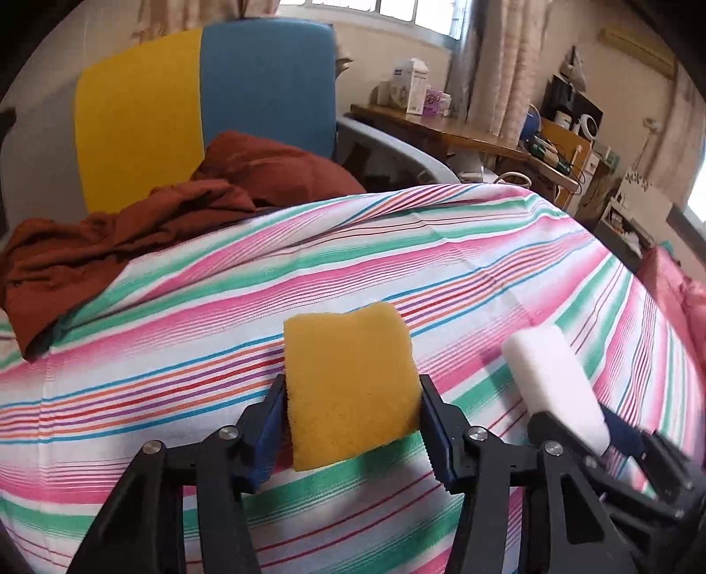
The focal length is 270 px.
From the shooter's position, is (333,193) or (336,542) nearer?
(336,542)

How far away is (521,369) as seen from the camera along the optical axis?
0.418 ft

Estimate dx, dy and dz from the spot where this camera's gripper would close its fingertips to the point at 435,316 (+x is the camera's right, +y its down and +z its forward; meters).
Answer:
(0.055, -0.030, 0.040)

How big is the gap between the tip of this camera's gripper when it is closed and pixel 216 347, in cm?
7.6

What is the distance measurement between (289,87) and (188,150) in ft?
1.02

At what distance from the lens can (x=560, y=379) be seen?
116 millimetres

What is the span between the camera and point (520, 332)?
137mm

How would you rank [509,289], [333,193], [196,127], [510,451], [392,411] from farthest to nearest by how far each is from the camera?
1. [196,127]
2. [333,193]
3. [509,289]
4. [392,411]
5. [510,451]

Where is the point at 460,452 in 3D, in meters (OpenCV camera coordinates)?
(0.033, 0.044, 0.070)

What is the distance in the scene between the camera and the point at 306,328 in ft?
0.37

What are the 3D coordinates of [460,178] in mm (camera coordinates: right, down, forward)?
(348, -417, 742)

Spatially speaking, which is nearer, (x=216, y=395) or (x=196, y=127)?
(x=216, y=395)

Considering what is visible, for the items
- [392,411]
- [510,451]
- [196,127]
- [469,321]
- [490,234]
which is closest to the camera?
[510,451]

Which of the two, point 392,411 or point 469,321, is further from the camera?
point 469,321

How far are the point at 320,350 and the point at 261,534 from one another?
85 mm

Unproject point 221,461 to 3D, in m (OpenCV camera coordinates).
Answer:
(-0.037, 0.043, 0.062)

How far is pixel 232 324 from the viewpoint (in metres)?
0.15

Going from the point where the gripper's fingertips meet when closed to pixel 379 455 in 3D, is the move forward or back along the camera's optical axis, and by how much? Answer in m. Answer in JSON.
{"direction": "back", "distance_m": 0.020}

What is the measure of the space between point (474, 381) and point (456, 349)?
23 mm

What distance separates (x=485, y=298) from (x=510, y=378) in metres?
0.07

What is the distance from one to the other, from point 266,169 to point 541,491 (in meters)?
0.43

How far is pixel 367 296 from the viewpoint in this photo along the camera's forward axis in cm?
17.5

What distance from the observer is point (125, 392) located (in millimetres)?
107

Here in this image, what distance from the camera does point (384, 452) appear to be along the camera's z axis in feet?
0.37

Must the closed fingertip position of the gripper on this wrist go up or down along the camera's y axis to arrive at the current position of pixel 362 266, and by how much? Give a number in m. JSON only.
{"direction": "up", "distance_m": 0.065}

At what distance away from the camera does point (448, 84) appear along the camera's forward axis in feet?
3.04

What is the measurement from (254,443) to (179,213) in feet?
0.61
